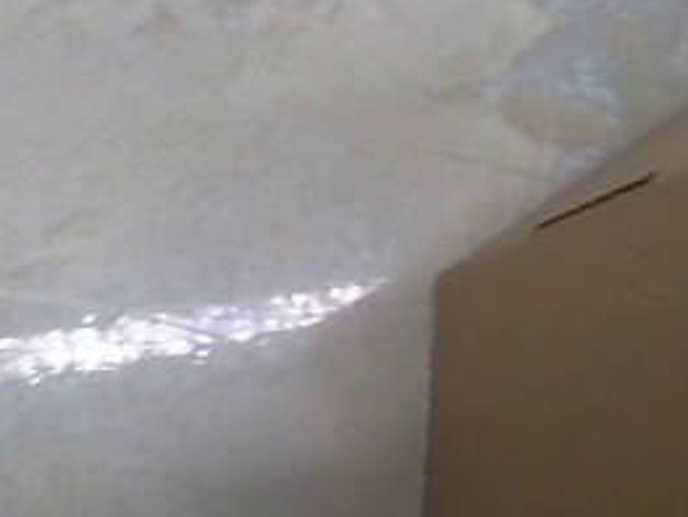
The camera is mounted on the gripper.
Query: Please give distance of the surface at (82, 463) from the surface at (200, 497). Use m. Number only.
Result: 0.020
Query: Tell me the distance from the camera to the surface at (634, 276). Use m. Number only.
Result: 0.138
Query: How far into the scene is the surface at (208, 38), counting from the camera, in m? Number only.
Result: 0.184
Query: Could you tell me how far apart the surface at (72, 74) and the surface at (208, 38) really are, in m? Number only.
Result: 0.025
Query: please estimate depth for the surface at (72, 74)
Use m. Number only.
Result: 0.173
Query: The surface at (82, 463) is how far from the camera, in m? Number only.
Result: 0.159
Query: I need to know if the surface at (200, 497) is closer than 0.085 m to the camera. Yes or no?
Result: No
